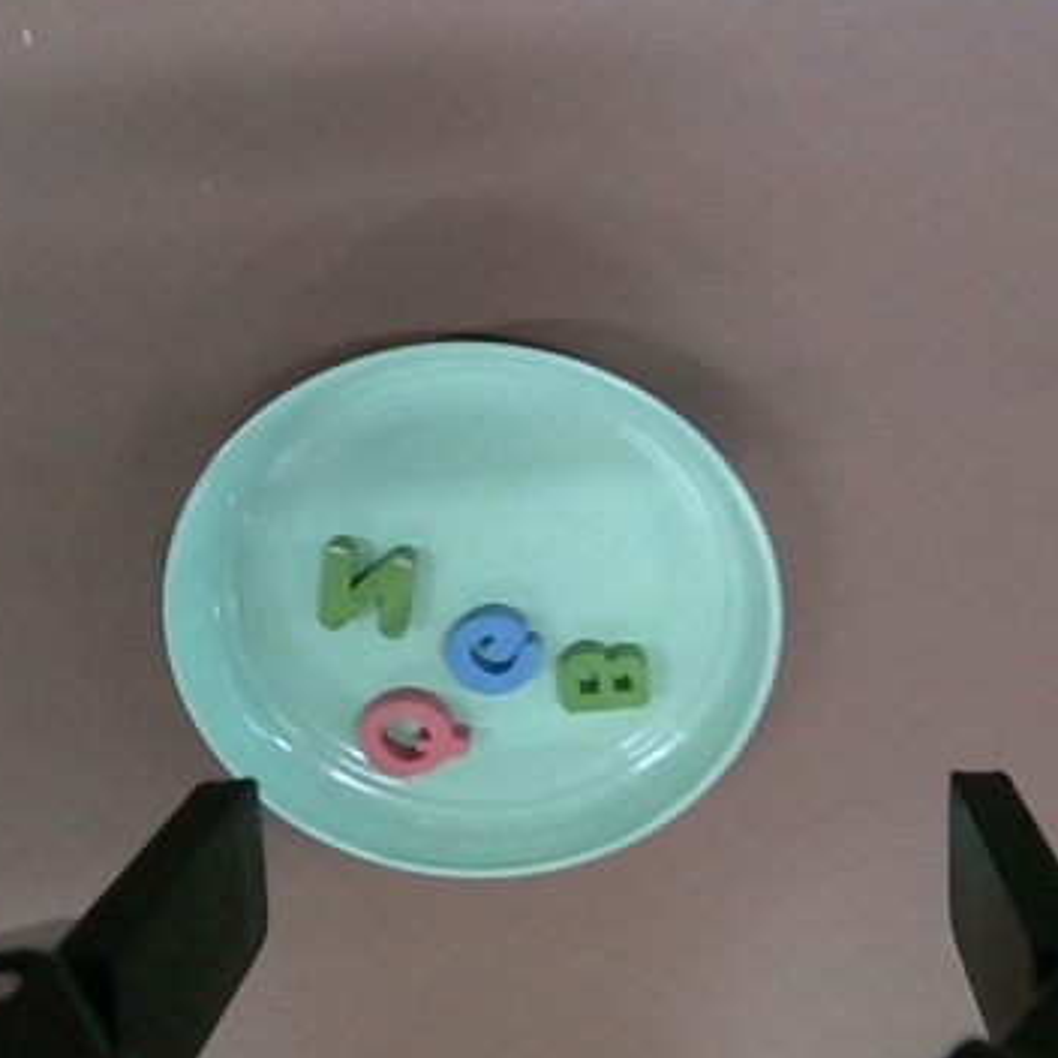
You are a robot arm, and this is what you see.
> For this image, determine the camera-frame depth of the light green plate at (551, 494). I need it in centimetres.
38.5 centimetres
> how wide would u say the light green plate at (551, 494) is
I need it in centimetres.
19.6 centimetres
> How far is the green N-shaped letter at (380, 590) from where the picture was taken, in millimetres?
387 millimetres
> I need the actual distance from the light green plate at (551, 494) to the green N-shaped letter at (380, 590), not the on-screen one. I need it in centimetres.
6.6 centimetres
